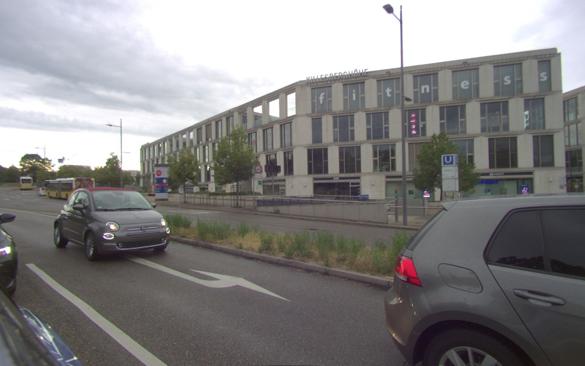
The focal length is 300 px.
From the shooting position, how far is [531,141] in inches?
1294

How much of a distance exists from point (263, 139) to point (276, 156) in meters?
4.48

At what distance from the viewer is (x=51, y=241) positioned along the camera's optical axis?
791 cm

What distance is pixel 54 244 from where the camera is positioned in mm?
7651

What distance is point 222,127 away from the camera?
5644cm

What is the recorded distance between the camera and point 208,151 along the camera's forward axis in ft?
198

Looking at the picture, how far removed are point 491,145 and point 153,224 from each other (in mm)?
38113

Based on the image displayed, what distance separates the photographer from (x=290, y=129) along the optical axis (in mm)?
42482

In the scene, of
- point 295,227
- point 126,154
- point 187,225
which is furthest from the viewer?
point 126,154

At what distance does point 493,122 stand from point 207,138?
48982 millimetres

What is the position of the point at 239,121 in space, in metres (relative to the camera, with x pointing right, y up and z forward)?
(-8.44, 10.14, 52.77)

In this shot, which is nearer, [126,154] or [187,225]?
[187,225]

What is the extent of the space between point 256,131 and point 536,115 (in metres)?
36.4

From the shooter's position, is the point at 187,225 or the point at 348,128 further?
the point at 348,128

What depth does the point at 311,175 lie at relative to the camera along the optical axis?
40501 mm

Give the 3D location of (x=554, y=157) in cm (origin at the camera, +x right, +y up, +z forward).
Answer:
(2838, 253, 3230)

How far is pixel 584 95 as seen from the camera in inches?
1764

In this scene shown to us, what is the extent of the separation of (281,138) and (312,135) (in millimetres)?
5371

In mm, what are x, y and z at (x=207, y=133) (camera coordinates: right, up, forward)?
(-16375, 9566, 61693)

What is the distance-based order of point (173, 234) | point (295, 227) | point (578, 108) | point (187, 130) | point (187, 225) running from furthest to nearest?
point (187, 130)
point (578, 108)
point (295, 227)
point (187, 225)
point (173, 234)

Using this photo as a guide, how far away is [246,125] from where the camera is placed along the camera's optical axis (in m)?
50.3

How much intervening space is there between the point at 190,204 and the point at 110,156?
23291mm

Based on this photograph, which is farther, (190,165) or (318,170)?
(318,170)
